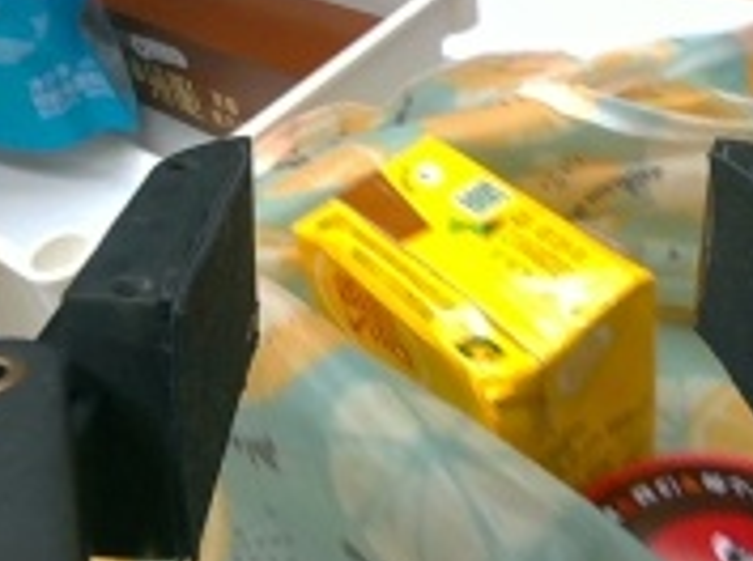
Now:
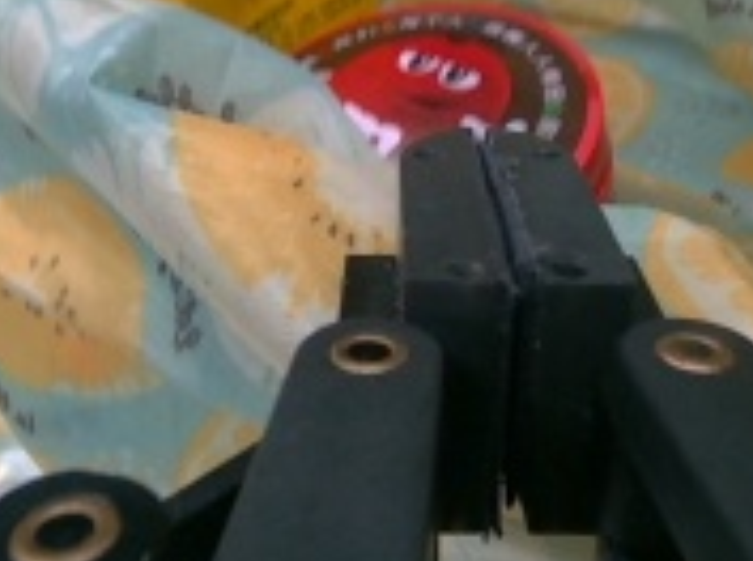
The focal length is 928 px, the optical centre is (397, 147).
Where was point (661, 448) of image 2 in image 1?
on the gripper
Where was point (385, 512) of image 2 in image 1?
on the gripper
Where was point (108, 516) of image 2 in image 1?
on the gripper
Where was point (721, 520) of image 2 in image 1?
on the gripper
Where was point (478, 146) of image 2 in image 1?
out of view
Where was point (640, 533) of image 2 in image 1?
on the gripper
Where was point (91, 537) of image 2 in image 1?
on the gripper
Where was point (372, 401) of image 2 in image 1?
on the gripper
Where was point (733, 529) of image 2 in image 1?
on the gripper
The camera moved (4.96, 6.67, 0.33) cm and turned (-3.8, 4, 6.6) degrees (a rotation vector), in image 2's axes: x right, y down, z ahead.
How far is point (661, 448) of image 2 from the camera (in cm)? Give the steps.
In image 1: it moves with the camera, so can't triangulate
Depth by eye ≈ 6.3 cm
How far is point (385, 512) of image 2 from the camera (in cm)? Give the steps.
In image 1: it moves with the camera, so can't triangulate
Depth by eye ≈ 5.5 cm
